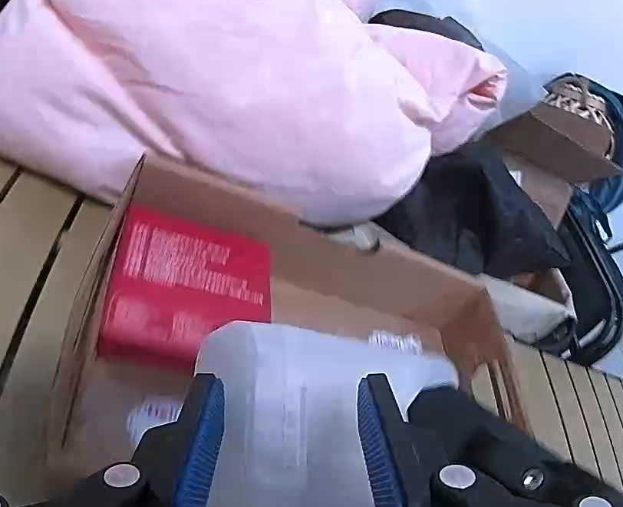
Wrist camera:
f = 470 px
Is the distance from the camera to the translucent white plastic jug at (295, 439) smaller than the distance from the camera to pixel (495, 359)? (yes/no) Yes
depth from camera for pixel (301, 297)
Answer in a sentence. Pixel (301, 297) appears at a camera distance of 37.3 cm.
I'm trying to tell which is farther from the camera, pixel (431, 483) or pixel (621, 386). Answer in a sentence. Comparing pixel (431, 483) with pixel (621, 386), the object at greater depth is pixel (621, 386).
